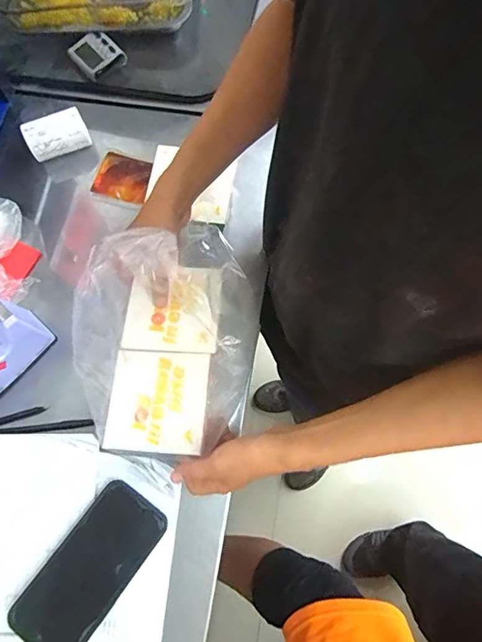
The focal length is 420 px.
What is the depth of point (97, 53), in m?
0.646
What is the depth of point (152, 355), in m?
0.468
